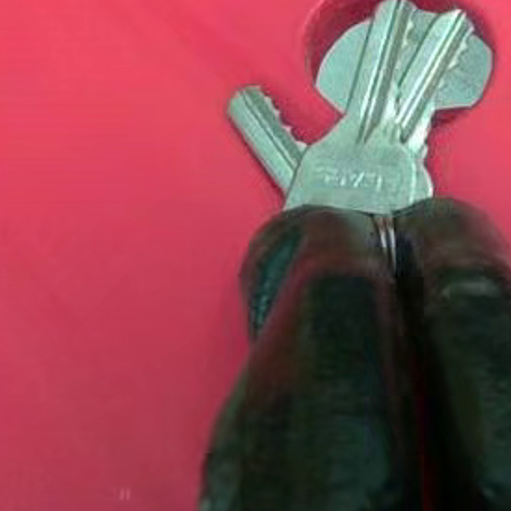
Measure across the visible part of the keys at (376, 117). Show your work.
Physical size ~ 3.9 cm
Edge pixels: (274, 182), (487, 48)
Size in the image = sqrt((487 - 274)**2 + (182 - 48)**2) = 252 px
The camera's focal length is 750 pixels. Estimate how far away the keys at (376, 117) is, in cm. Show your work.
Distance from the camera = focal length * physical size / size in the image = 750 * 3.9 / 252 = 11.6 cm
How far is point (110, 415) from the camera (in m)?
0.10
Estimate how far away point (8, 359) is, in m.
0.11
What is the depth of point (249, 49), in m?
0.12
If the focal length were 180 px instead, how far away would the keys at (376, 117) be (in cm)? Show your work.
Distance from the camera = focal length * physical size / size in the image = 180 * 3.9 / 252 = 2.8 cm
